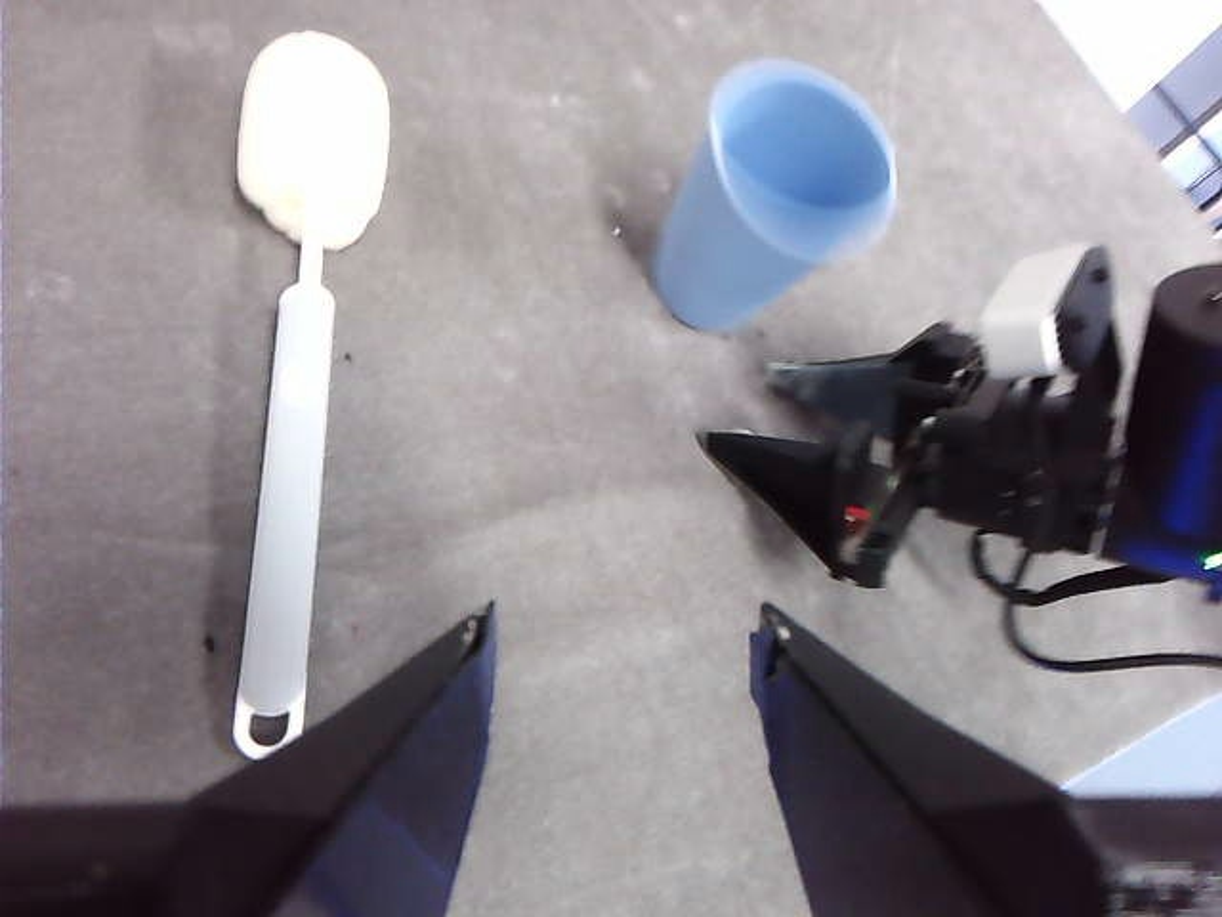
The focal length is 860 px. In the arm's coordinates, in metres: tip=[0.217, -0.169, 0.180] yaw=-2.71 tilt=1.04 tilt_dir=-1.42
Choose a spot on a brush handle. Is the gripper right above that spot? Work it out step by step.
Brush handle: pixel (277, 602)
Spot straight below the gripper: (378, 855)
Error right in the picture ≈ -0.045 m
Error up in the picture ≈ 0.068 m
Picture right, in the arm's axes = (cos(yaw), sin(yaw)) = (cos(-2.71), sin(-2.71)) = (-0.908, -0.418)
Picture up, in the arm's axes = (-sin(yaw), cos(yaw)) = (0.418, -0.908)
Move = error right × picture right + error up × picture up = -0.045 × (-0.908, -0.418) + 0.068 × (0.418, -0.908) = (0.069, -0.043) m
Goal = tip + move = (0.217, -0.169) + (0.069, -0.043) = (0.286, -0.212) m
Distance to move = √(0.069² + (-0.043)²) = 0.081 m
Lined up (within 0.02 m)? 0.081 ≥ 0.02, so no
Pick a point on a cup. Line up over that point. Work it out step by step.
Cup: pixel (787, 191)
Spot straight below the gripper: (378, 855)
Error right in the picture ≈ 0.121 m
Error up in the picture ≈ 0.273 m
Picture right, in the arm's axes = (cos(yaw), sin(yaw)) = (cos(-2.71), sin(-2.71)) = (-0.908, -0.418)
Picture up, in the arm's axes = (-sin(yaw), cos(yaw)) = (0.418, -0.908)
Move = error right × picture right + error up × picture up = 0.121 × (-0.908, -0.418) + 0.273 × (0.418, -0.908) = (0.004, -0.298) m
Goal = tip + move = (0.217, -0.169) + (0.004, -0.298) = (0.221, -0.467) m
Distance to move = √(0.004² + (-0.298)²) = 0.298 m
Lined up before moving (within 0.02 m)? 0.298 ≥ 0.02, so no
